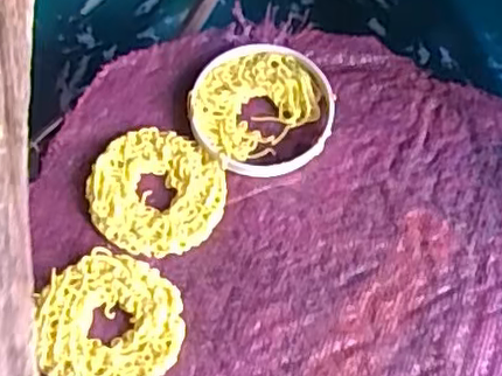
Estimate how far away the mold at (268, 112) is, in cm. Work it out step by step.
Opposite edges: (186, 109), (335, 109)
Physical span ≈ 9.1 cm
Span in pixels = 335 − 186 = 149 px
Focal length ≈ 730 px
Depth = focal length × physical span / span in pixels = 730 × 9.1 / 149 = 44.6 cm
